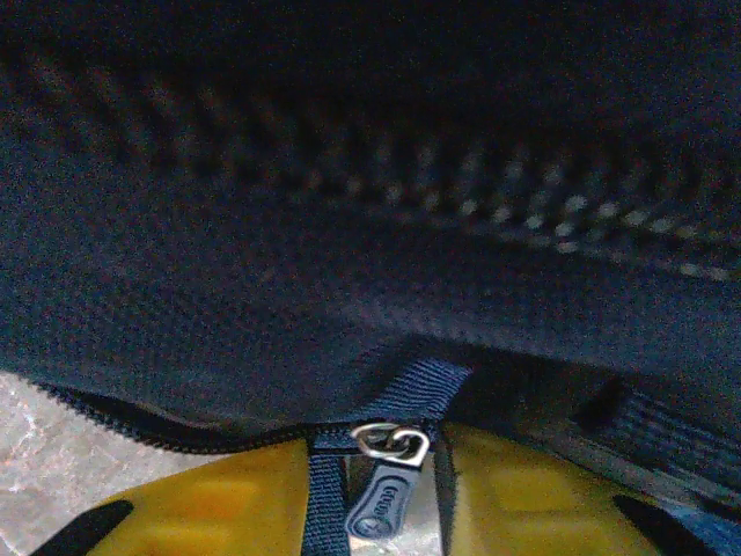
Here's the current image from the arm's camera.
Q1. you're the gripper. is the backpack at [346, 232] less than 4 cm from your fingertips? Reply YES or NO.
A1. NO

